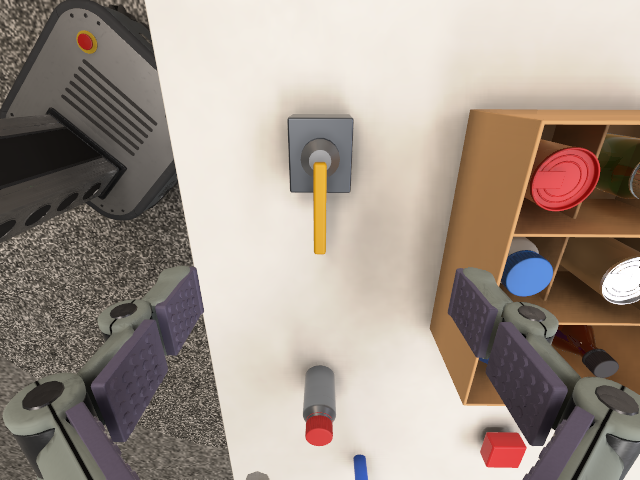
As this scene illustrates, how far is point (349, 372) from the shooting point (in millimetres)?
483

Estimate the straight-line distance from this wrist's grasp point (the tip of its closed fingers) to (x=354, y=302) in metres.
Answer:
0.30

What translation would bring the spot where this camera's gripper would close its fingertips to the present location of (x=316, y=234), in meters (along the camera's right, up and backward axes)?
(-0.006, 0.026, -0.171)

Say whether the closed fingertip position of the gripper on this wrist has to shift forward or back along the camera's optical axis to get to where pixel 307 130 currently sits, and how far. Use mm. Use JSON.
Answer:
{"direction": "forward", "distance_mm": 156}

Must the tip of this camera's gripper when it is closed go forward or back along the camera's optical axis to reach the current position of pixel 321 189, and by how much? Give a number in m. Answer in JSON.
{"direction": "forward", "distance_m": 0.152}

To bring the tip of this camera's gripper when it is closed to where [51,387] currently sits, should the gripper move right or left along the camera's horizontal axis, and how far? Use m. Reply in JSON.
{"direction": "left", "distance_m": 0.066}

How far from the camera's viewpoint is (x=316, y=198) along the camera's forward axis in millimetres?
294

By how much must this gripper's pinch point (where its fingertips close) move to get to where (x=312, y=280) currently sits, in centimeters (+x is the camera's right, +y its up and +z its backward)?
(-1.2, -3.1, -27.7)

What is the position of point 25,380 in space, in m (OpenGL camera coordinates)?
(-1.450, -0.692, -1.597)

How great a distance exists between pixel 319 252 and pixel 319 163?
86mm

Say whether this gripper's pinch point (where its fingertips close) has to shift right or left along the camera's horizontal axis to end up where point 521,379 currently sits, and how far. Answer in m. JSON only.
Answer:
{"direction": "right", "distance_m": 0.054}

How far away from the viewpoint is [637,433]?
0.07 m

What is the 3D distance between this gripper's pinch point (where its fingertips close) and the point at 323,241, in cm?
17.5

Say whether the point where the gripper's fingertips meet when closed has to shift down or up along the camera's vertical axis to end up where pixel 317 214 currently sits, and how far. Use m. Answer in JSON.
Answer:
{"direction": "up", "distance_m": 0.044}

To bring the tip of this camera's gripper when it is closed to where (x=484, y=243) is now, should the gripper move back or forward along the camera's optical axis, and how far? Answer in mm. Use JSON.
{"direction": "forward", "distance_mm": 157}

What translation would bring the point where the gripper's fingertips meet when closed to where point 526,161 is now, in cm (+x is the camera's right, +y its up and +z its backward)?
(14.7, 7.8, -9.6)

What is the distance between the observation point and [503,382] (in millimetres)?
100

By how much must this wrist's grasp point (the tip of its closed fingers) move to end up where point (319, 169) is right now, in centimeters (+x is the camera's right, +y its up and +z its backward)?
(-0.3, 8.2, -14.4)
